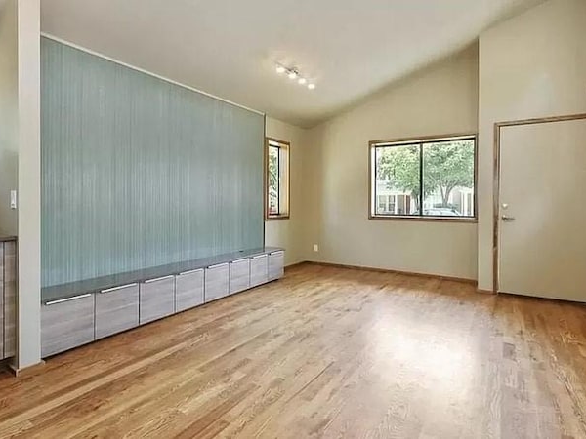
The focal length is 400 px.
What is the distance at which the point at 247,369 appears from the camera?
2.72m

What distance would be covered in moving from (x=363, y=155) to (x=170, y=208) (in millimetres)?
3454

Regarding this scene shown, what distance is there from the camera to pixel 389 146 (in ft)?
21.1

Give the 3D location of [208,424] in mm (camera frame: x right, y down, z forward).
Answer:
(-431, 1050, 2026)

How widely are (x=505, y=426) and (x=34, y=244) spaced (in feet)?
9.99

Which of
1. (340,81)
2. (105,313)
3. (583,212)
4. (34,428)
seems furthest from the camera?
(340,81)

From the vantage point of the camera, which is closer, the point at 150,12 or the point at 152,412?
the point at 152,412

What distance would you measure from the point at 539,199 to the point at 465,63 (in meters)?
2.26

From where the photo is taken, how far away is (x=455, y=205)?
5873 millimetres

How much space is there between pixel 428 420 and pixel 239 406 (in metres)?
1.02

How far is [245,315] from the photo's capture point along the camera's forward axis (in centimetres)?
399

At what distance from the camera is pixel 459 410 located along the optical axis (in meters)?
2.19

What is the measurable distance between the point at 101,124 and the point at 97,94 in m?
0.28

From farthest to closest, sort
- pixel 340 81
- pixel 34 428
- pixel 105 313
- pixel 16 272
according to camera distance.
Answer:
pixel 340 81 > pixel 105 313 > pixel 16 272 > pixel 34 428

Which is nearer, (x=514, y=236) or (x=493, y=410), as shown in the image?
(x=493, y=410)

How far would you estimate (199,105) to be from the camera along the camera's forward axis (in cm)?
491

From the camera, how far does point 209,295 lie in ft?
14.5

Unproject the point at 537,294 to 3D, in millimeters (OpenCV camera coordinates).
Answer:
(2922, 893, 4731)

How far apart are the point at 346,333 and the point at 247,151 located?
3246 mm

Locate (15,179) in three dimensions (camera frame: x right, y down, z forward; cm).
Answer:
(-184, -27, 264)

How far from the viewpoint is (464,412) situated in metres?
2.16

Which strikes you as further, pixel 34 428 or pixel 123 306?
pixel 123 306

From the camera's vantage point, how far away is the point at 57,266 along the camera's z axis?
337 cm
